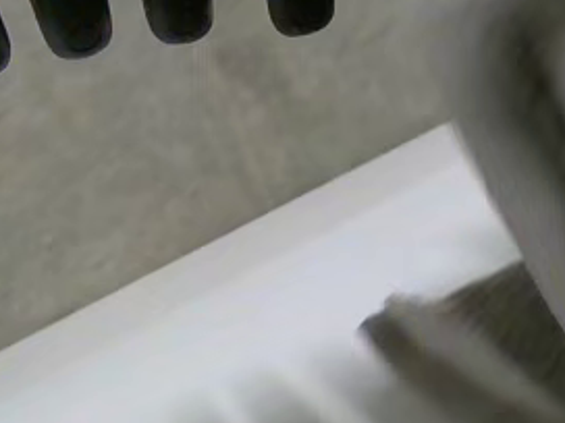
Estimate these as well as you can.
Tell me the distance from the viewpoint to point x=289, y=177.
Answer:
62.9 cm
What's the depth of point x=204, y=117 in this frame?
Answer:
61.0 cm
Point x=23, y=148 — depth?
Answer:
57.9 cm
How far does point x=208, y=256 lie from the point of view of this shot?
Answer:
57.4 cm
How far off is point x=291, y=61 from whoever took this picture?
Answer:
62.4 cm
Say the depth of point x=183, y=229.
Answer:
61.0 cm
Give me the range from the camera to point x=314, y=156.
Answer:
63.3 cm
